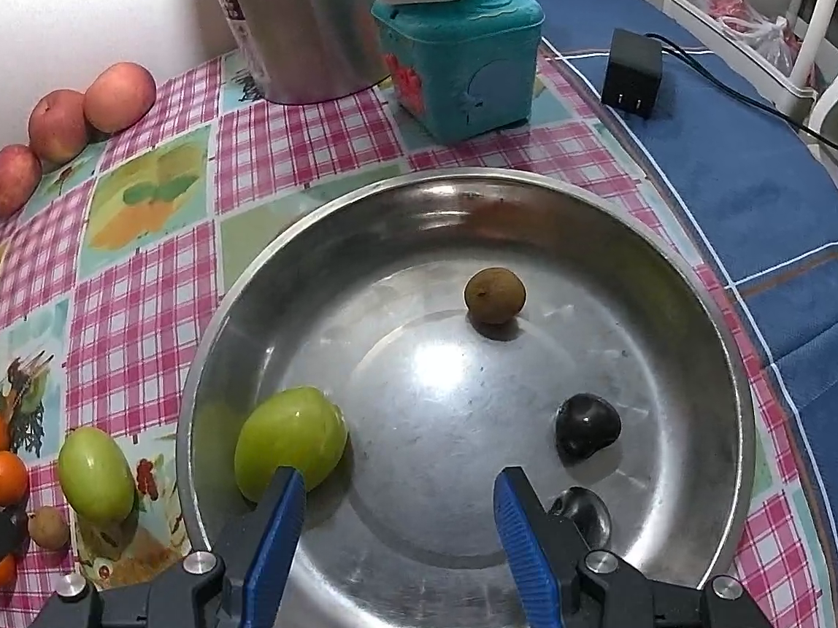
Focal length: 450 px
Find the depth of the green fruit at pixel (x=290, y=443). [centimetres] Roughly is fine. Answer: 16 cm.
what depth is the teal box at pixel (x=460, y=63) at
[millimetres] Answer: 187 mm.
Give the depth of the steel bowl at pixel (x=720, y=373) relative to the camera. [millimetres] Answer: 146 mm.
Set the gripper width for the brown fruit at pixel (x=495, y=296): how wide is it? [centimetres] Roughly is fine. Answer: 3 cm.
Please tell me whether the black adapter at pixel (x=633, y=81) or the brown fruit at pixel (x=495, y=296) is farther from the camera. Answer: The black adapter.
